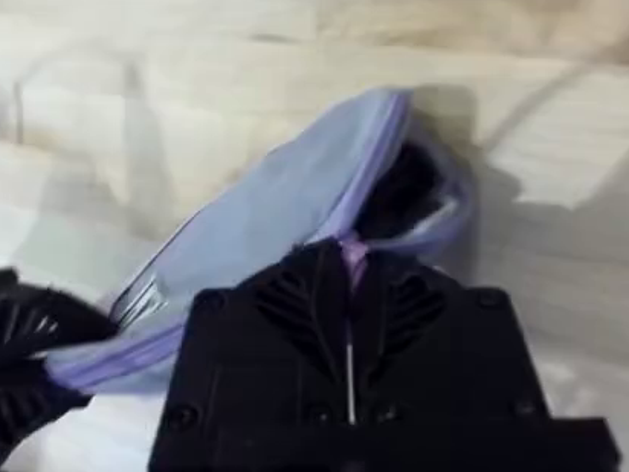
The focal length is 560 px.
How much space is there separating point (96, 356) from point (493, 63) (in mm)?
230

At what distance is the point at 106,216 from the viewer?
1.323 feet

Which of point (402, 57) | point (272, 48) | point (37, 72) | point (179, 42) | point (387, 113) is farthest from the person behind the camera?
point (37, 72)

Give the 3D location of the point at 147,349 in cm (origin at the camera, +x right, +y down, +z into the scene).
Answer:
(-7.3, 4.9, 25.1)

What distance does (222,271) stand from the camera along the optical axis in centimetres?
27.7

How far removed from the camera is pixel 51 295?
0.280 meters

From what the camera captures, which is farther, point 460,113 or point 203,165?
point 203,165

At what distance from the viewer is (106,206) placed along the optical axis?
1.317 ft

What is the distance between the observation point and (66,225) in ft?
1.388

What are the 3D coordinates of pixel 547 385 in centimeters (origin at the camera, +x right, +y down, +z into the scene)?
(11.9, 7.7, 28.2)

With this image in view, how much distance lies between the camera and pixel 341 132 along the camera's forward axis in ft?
0.876

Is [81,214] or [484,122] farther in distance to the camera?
[81,214]

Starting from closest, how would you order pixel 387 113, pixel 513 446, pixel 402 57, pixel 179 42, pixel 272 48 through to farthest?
1. pixel 513 446
2. pixel 387 113
3. pixel 402 57
4. pixel 272 48
5. pixel 179 42

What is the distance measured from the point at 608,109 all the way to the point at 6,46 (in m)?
0.407

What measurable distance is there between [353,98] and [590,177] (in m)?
0.127

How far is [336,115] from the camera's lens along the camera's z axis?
0.278 m

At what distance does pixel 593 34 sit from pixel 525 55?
0.030m

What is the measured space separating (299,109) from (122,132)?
0.136 meters

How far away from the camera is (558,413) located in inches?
11.07

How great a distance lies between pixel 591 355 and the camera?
0.269 meters

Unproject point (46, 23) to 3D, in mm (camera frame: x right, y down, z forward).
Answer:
(-187, -149, 396)

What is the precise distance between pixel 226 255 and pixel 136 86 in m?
0.158

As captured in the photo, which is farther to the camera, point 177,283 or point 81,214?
point 81,214
